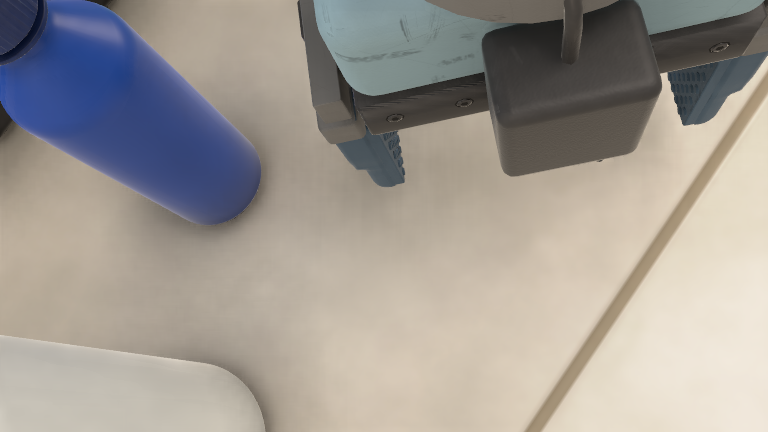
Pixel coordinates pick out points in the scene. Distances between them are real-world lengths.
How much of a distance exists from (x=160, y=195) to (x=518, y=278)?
132 millimetres

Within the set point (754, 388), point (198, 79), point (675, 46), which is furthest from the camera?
point (198, 79)

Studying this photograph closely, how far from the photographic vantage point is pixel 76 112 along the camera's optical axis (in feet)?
0.605

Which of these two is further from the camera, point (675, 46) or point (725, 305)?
point (725, 305)

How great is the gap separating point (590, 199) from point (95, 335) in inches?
8.04

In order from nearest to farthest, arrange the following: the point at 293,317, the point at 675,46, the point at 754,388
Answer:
the point at 675,46 → the point at 754,388 → the point at 293,317

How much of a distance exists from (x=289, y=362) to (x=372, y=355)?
0.032 metres

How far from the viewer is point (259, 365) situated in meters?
0.265

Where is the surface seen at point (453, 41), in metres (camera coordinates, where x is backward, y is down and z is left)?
(-0.141, -0.036, -0.014)

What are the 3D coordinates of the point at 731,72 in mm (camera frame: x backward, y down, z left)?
(-192, -40, -97)

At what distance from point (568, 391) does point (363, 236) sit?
0.311 feet

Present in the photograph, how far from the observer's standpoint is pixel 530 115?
0.436 feet

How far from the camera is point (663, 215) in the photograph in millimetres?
250

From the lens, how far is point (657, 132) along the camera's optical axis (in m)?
0.259

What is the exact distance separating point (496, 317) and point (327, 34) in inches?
5.73

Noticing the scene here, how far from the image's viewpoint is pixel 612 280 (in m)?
0.248

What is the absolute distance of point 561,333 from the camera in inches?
9.70

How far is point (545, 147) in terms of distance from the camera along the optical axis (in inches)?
5.82

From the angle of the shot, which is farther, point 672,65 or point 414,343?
point 414,343

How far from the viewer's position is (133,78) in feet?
0.628

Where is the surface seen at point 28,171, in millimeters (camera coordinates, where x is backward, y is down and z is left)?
(-310, -20, 160)

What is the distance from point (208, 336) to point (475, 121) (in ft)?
0.446

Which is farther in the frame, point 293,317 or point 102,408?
point 293,317
